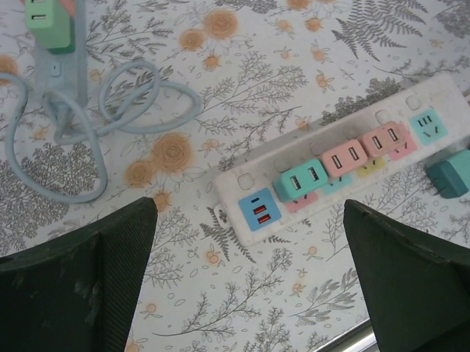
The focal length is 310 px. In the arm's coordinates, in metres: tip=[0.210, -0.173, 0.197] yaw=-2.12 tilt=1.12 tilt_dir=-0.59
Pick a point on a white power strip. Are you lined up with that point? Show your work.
White power strip: at (231, 199)
Going straight down, the gripper lands at: (236, 224)
Error right in the image ≈ -0.006 m
Error up in the image ≈ 0.025 m
Image right, in the arm's axes = (cos(yaw), sin(yaw)) = (cos(-2.12), sin(-2.12)) = (-0.522, -0.853)
Image up, in the arm's axes = (-sin(yaw), cos(yaw)) = (0.853, -0.522)
Move = error right · image right + error up · image up = -0.006 · (-0.522, -0.853) + 0.025 · (0.853, -0.522) = (0.024, -0.008) m
Target = tip + move = (0.210, -0.173) + (0.024, -0.008) = (0.234, -0.181) m
Distance to move = √(0.024² + (-0.008)²) = 0.025 m
Lined up (within 0.02 m)? 0.025 ≥ 0.02, so no
